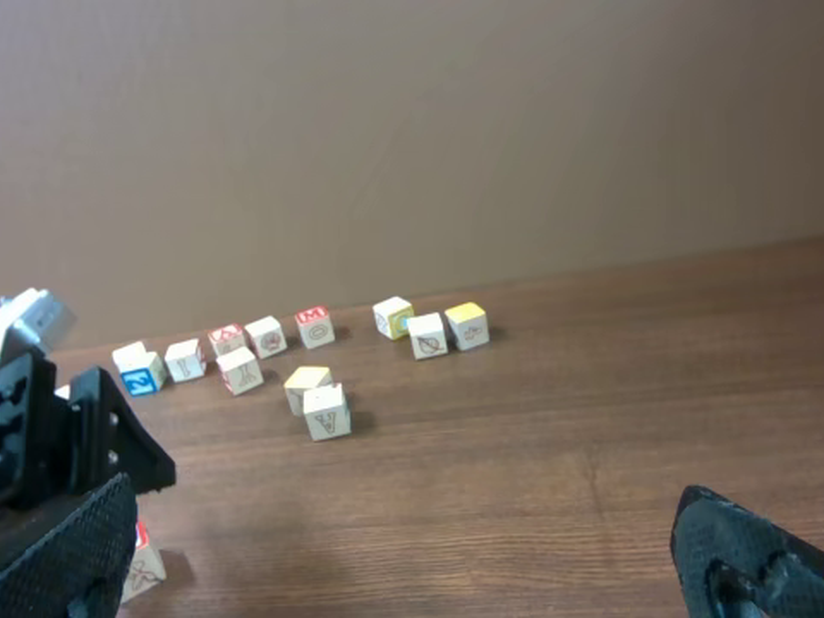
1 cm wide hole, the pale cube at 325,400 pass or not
No

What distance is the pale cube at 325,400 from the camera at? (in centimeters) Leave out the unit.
42.6

